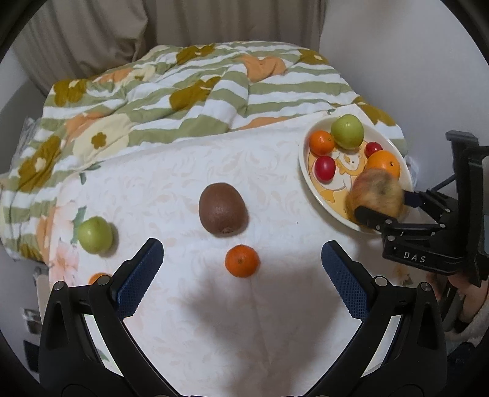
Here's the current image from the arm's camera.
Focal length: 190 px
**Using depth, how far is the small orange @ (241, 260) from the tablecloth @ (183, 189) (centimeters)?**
Approximately 12.9 cm.

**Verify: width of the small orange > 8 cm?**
No.

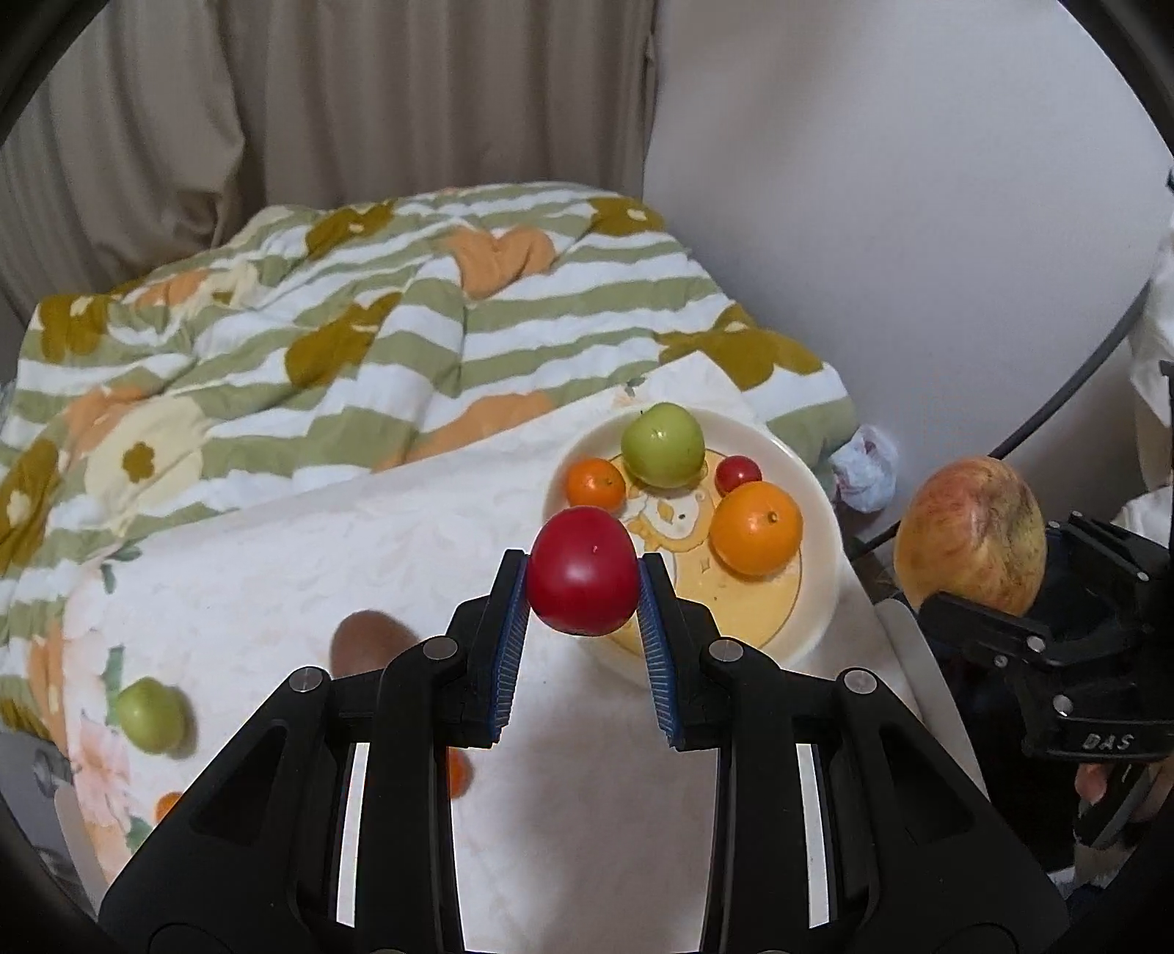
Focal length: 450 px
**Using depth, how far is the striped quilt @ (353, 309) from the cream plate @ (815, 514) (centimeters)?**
Approximately 71.7 cm.

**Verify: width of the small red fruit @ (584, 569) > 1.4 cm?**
Yes.

